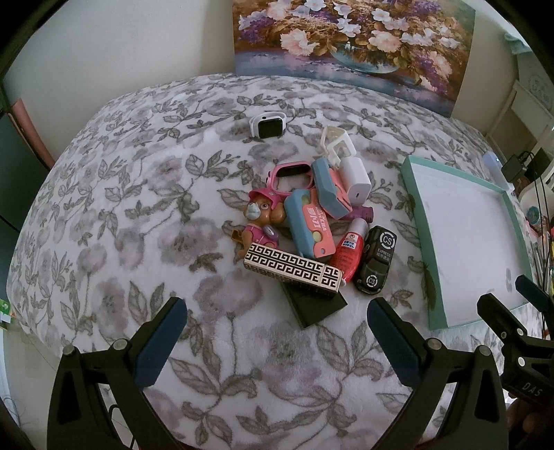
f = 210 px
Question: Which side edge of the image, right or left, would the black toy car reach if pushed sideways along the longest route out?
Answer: left

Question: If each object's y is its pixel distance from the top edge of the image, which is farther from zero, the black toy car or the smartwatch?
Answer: the black toy car

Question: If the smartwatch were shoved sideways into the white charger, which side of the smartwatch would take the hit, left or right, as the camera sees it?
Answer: right

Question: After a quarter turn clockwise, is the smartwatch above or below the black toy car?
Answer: above

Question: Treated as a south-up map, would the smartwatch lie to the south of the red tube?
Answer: yes

